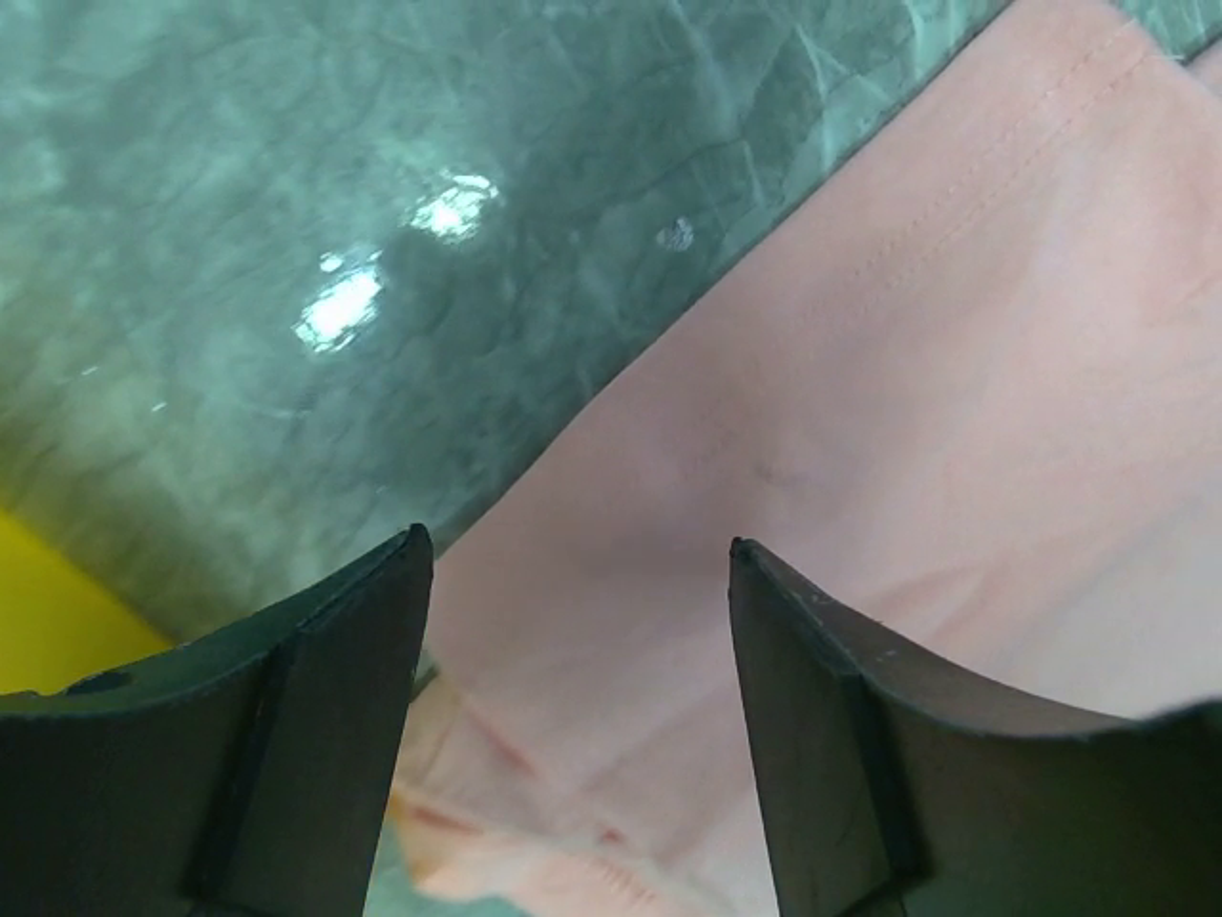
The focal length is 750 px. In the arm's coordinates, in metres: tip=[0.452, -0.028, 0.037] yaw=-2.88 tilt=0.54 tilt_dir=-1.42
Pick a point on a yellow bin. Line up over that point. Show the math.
Yellow bin: pixel (65, 631)
Going straight down, the gripper lands at: (576, 506)
Error right in the image ≈ -0.104 m
Error up in the image ≈ -0.016 m
Image right, in the arm's axes = (cos(yaw), sin(yaw)) = (cos(-2.88), sin(-2.88)) = (-0.966, -0.259)
Image up, in the arm's axes = (-sin(yaw), cos(yaw)) = (0.259, -0.966)
Move = error right × image right + error up × image up = -0.104 × (-0.966, -0.259) + (-0.016) × (0.259, -0.966) = (0.096, 0.042) m
New position = tip + move = (0.452, -0.028) + (0.096, 0.042) = (0.548, 0.014) m
Distance to move = √(0.096² + 0.042²) = 0.105 m
Lined up already (within 0.02 m)? 0.105 ≥ 0.02, so no
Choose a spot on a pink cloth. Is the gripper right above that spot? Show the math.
Pink cloth: pixel (948, 392)
Going straight down, the gripper lands at: (576, 506)
Error right in the image ≈ 0.083 m
Error up in the image ≈ 0.027 m
Image right, in the arm's axes = (cos(yaw), sin(yaw)) = (cos(-2.88), sin(-2.88)) = (-0.966, -0.259)
Image up, in the arm's axes = (-sin(yaw), cos(yaw)) = (0.259, -0.966)
Move = error right × image right + error up × image up = 0.083 × (-0.966, -0.259) + 0.027 × (0.259, -0.966) = (-0.073, -0.048) m
New position = tip + move = (0.452, -0.028) + (-0.073, -0.048) = (0.379, -0.076) m
Distance to move = √((-0.073)² + (-0.048)²) = 0.087 m
Lined up (within 0.02 m)? 0.087 ≥ 0.02, so no
